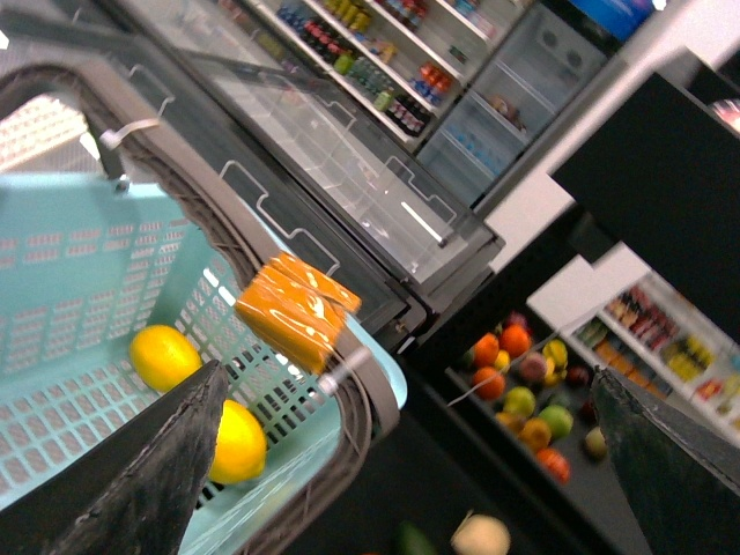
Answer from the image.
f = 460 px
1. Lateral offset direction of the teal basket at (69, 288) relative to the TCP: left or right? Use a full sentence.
Relative to the end effector, the teal basket at (69, 288) falls on the left.
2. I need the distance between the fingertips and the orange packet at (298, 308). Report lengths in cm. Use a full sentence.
Right now, the orange packet at (298, 308) is 11.1 cm from the gripper tips.
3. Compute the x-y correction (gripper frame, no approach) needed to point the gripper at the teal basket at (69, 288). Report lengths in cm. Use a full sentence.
The sideways and vertical offset from the gripper's axis to the teal basket at (69, 288) is 26.0 cm left and 12.7 cm down.
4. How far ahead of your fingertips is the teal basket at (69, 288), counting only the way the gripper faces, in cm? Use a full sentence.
In the gripper's forward direction, the gap from the tips to the teal basket at (69, 288) measures 25.2 cm.
